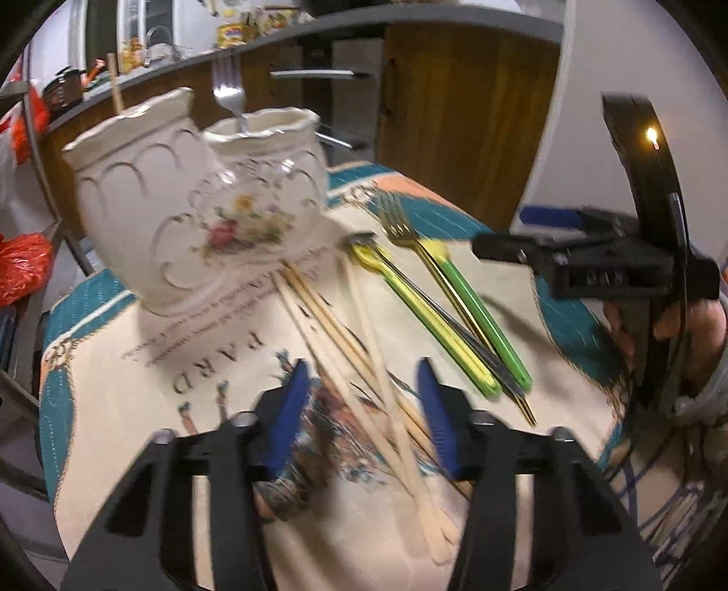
[request] What's the camera depth reading for the double ceramic holder @ 199,218, in centimeters? Format: JSON
[reply] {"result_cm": 13.1}
[request] Give me the range from the camera to the surface at 363,493. Use centimeters. Format: JSON
[reply] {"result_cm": 10.2}
[request] Out of the surface at 496,225 and the surface at 431,469, which is closer in? Format: JSON
[reply] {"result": "surface at 431,469"}
[request] Camera-wise, the surface at 214,227 or the surface at 396,538, which is closer? Format: JSON
[reply] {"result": "surface at 396,538"}
